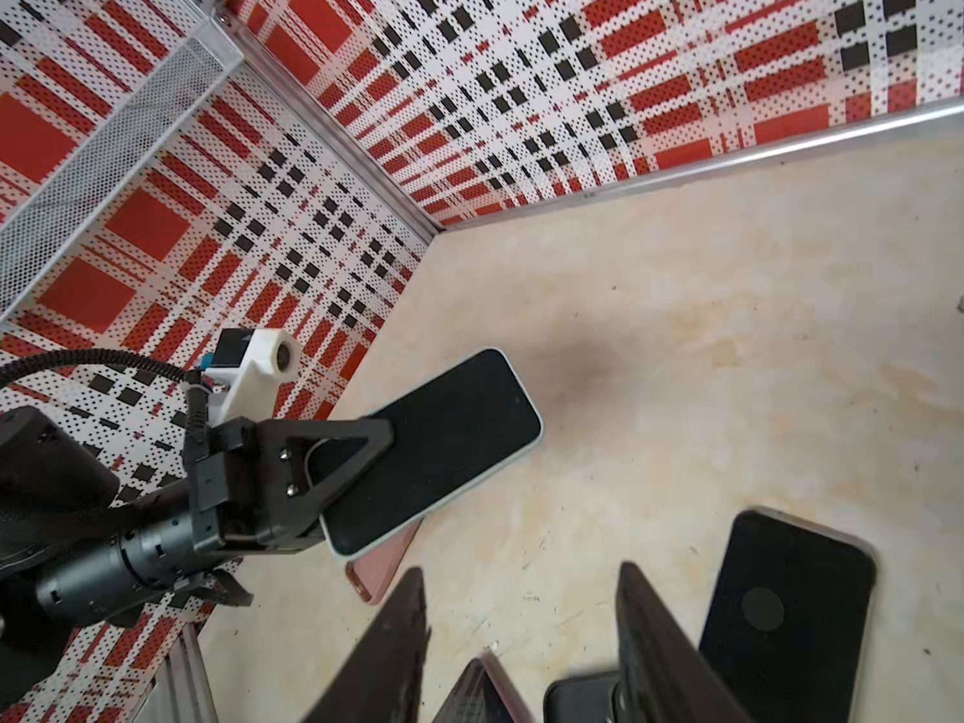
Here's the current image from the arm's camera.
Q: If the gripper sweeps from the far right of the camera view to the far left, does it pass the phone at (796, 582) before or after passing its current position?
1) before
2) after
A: 1
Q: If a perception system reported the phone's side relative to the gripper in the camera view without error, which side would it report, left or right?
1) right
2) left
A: 1
